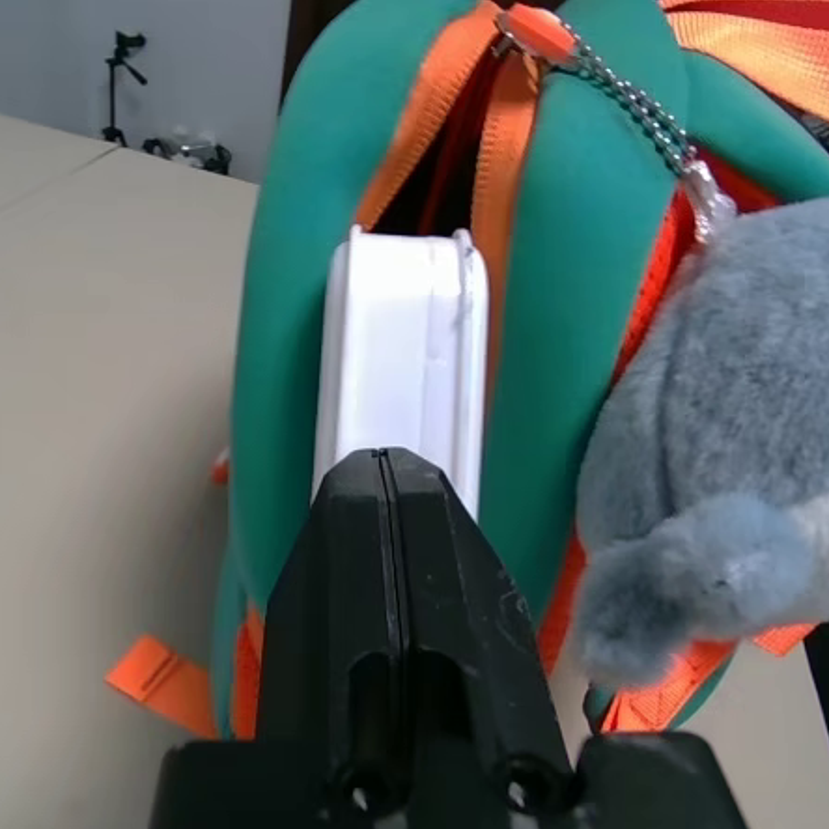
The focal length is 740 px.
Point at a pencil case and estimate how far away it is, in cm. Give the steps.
Location: (406, 353)
Edge pixels: (322, 362), (484, 373)
Apparent span = sqrt((484 - 322)^2 + (373 - 362)^2) = 162 px
Real span ≈ 2.8 cm
Distance = focal length * real span / apparent span = 740 * 2.8 / 162 = 12.8 cm
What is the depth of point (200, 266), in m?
0.576
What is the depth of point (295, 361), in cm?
16.4
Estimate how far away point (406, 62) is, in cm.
15.7
